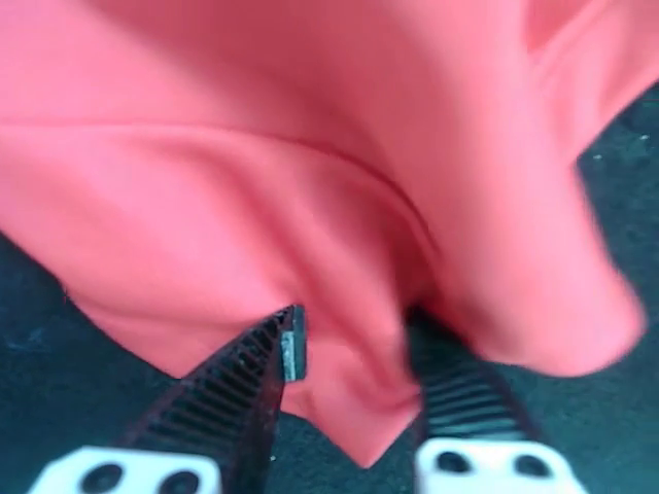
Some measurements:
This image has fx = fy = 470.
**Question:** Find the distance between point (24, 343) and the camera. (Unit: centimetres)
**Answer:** 13.0

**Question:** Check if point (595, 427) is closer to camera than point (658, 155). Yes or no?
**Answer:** no

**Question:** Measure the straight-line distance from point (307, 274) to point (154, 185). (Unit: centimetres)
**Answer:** 4.2

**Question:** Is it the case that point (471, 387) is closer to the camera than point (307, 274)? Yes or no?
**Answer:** yes

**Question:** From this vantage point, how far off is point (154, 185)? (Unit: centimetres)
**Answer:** 11.1

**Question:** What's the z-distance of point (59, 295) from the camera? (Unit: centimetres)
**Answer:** 12.3

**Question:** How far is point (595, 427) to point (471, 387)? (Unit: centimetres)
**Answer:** 6.7

